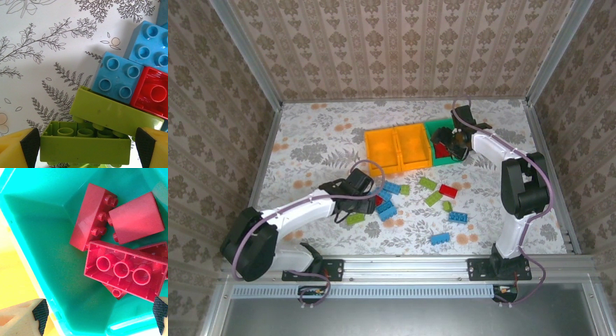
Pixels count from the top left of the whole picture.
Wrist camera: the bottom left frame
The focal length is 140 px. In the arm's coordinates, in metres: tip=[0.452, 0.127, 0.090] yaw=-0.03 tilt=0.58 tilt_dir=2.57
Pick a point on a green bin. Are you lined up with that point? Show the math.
Green bin: pixel (38, 237)
Spot straight below the gripper: (118, 287)
Offset right in the picture ≈ -0.074 m
Offset up in the picture ≈ 0.044 m
Picture right, in the arm's axes = (cos(yaw), sin(yaw)) = (cos(-0.03), sin(-0.03)) = (1.000, -0.030)
Picture up, in the arm's axes = (-sin(yaw), cos(yaw)) = (0.030, 1.000)
Move = offset right × picture right + offset up × picture up = -0.074 × (1.000, -0.030) + 0.044 × (0.030, 1.000) = (-0.073, 0.046) m
Goal = tip + move = (0.452, 0.127) + (-0.073, 0.046) = (0.379, 0.173) m
Length of the move = √((-0.073)² + 0.046²) = 0.086 m
Lined up (within 0.02 m)? 0.086 ≥ 0.02, so no
